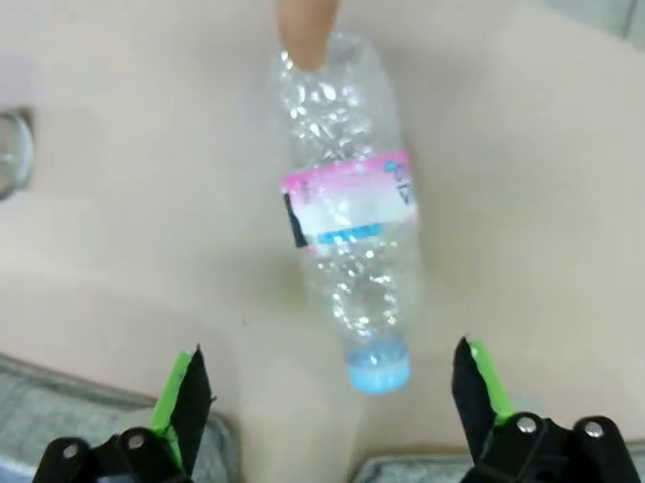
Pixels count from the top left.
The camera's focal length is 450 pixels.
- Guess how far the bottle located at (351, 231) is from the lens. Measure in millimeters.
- 183 mm.
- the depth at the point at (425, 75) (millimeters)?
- I'd say 216 mm.
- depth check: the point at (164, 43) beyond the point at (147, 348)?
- No.
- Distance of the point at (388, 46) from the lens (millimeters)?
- I'd say 213 mm.
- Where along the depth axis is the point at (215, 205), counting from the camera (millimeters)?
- That's 233 mm.
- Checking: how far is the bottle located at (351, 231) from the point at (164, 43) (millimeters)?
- About 141 mm apart.
